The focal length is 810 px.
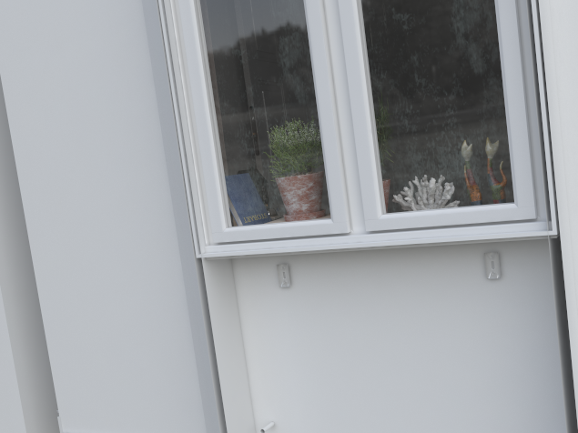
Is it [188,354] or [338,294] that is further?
[188,354]

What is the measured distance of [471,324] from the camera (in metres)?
2.35

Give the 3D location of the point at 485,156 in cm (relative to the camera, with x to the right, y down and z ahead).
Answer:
(51, -15, 216)

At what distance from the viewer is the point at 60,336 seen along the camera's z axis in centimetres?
311

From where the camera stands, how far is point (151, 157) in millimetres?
2788

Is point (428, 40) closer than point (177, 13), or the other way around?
point (428, 40)

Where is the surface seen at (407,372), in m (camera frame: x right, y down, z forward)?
(0.36, 0.48, 2.46)

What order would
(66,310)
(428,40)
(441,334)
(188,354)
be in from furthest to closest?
(66,310) > (188,354) > (441,334) > (428,40)

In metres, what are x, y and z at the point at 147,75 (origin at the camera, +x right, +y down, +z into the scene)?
(-0.48, -0.48, 2.75)

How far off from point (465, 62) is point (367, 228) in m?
0.52

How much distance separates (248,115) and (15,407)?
171 centimetres

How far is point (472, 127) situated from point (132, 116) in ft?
3.99

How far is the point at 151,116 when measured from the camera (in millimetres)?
2763

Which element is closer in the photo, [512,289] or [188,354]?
[512,289]

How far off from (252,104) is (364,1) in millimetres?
449

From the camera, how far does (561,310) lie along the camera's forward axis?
214cm

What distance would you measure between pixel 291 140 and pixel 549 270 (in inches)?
31.9

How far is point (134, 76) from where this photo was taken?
2.77 meters

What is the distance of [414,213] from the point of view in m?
2.24

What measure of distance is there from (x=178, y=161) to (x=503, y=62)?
44.1 inches

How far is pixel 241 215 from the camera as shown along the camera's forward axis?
8.26 ft

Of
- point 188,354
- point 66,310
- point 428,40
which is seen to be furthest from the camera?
point 66,310

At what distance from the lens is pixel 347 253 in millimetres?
2499
